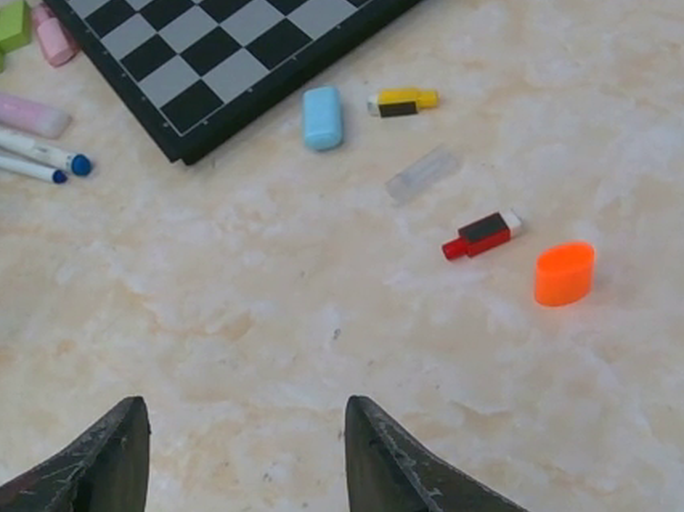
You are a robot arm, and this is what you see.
Determine the physical width of the cap seen at <565, 260>. 2.6 centimeters
